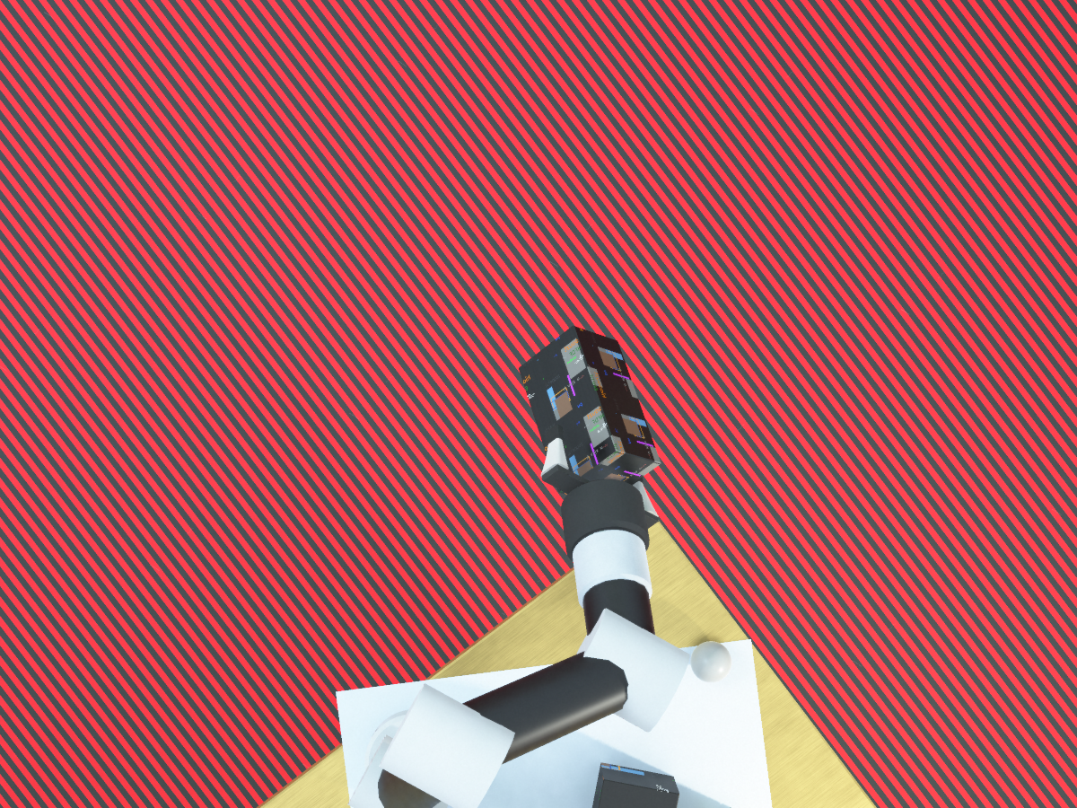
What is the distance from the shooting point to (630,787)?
71.83 inches

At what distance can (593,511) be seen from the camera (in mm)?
1632

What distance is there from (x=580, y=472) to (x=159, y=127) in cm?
117.9

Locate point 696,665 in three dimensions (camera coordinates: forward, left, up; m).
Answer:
(1.870, -0.151, -0.250)

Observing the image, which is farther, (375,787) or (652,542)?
(652,542)

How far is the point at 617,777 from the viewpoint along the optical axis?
6.063 feet

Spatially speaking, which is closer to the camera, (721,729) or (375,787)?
(375,787)

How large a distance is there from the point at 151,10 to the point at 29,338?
0.47m

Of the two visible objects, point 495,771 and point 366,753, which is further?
point 366,753

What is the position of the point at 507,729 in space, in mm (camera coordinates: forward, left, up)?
(1460, 23, -243)

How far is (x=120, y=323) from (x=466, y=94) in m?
0.56

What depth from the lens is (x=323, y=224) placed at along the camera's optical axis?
2647 millimetres

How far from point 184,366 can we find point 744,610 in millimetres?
828

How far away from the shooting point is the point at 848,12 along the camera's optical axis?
2.64 metres

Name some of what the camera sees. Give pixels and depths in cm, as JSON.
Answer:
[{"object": "box", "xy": [591, 407], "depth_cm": 170.1}]

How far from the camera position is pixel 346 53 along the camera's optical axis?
2.64 meters

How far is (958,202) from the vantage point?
2.65m

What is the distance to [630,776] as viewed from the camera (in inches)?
73.37
